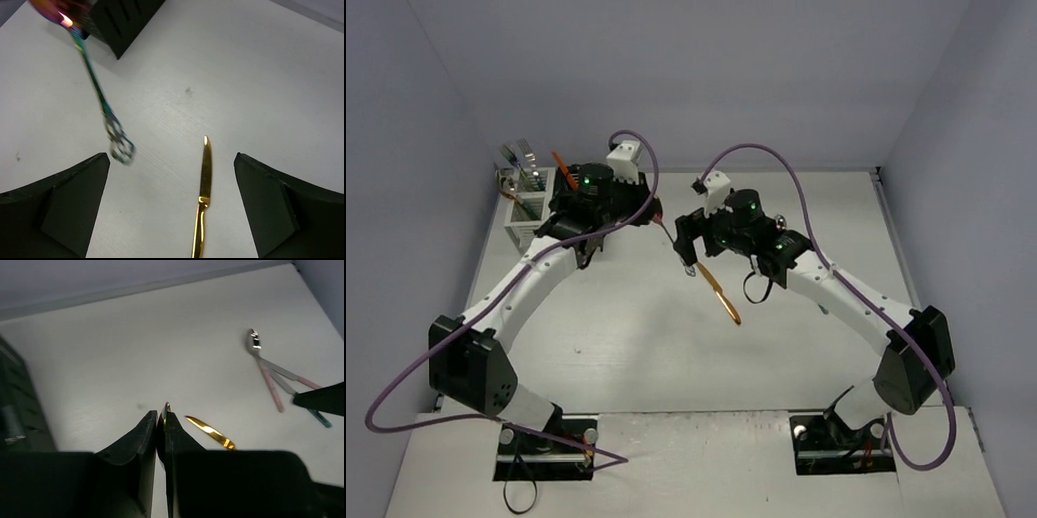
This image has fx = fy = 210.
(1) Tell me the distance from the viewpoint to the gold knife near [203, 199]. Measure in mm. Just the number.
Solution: 346
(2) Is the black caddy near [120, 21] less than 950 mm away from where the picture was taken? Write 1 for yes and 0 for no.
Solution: 1
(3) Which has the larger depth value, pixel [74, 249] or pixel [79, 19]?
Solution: pixel [79, 19]
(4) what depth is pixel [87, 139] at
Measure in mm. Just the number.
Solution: 402
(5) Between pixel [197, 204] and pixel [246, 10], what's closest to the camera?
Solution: pixel [197, 204]
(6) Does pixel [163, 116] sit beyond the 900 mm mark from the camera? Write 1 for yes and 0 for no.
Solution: 0
